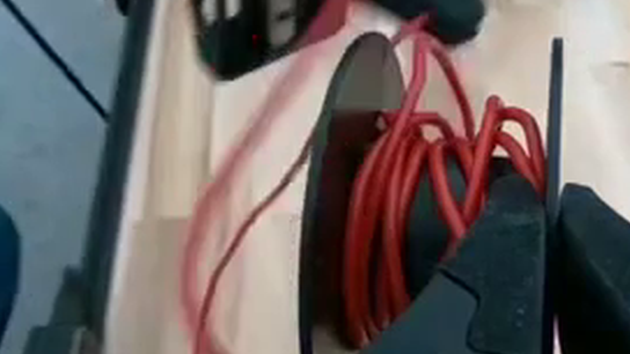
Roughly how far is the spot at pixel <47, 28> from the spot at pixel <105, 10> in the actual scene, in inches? 4.7 inches
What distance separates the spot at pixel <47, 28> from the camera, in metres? 1.697 metres
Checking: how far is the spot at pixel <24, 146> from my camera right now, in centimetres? 152.8 centimetres
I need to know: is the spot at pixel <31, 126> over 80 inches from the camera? No
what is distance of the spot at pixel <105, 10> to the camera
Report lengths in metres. 1.722 metres
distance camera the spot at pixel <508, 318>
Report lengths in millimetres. 65 millimetres
